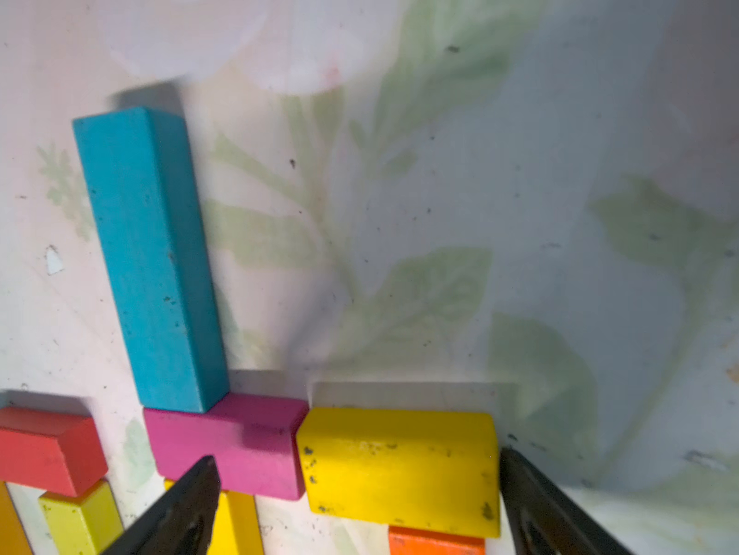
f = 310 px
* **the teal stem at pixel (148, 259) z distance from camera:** 93 mm
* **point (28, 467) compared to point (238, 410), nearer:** Point (238, 410)
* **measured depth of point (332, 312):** 100 mm
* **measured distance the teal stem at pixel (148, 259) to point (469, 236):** 97 mm
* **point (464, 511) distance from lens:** 90 mm
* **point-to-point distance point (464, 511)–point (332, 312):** 66 mm
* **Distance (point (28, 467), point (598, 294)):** 233 mm
